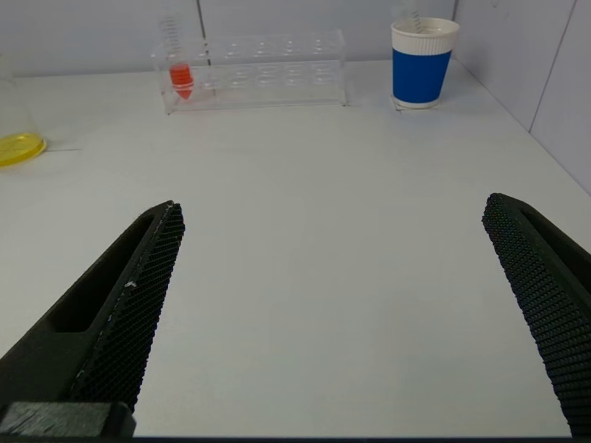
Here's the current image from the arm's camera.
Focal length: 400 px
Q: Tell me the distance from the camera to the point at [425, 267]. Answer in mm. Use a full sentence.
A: In this image, the depth of the point at [425, 267] is roughly 293 mm.
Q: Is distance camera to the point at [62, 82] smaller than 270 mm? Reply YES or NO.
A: NO
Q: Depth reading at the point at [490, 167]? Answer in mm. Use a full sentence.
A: The point at [490, 167] is at a depth of 395 mm.
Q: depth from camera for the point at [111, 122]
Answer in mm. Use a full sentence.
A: The distance from the camera to the point at [111, 122] comes out to 518 mm.
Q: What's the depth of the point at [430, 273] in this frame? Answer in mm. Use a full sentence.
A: The camera sees the point at [430, 273] at a depth of 289 mm.
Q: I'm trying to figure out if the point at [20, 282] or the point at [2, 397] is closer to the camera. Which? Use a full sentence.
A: Between the point at [2, 397] and the point at [20, 282], the nearer to the camera turns out to be the point at [2, 397].
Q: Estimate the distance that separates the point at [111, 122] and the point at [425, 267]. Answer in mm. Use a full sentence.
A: The estimated distance from the point at [425, 267] to the point at [111, 122] is 432 mm.
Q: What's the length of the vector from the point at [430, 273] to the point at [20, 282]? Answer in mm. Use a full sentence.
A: The distance from the point at [430, 273] to the point at [20, 282] is 305 mm.
